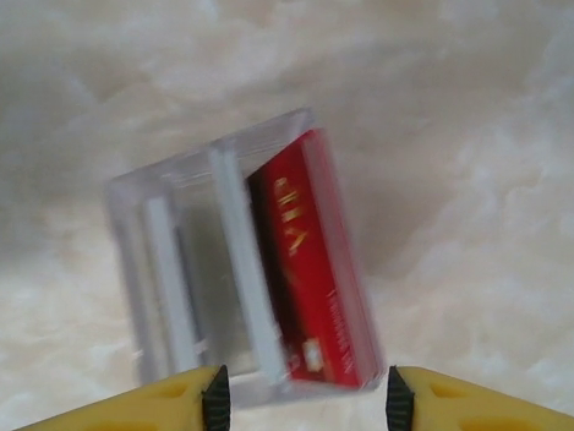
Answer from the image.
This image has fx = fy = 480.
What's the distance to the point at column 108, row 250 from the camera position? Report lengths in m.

about 0.261 metres

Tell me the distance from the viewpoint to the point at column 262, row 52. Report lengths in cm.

about 24.9 centimetres

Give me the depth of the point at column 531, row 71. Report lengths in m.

about 0.217 metres

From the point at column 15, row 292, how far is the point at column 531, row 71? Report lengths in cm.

about 29.2 centimetres

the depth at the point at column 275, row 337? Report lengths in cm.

about 17.2 centimetres

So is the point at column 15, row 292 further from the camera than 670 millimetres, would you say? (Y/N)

N

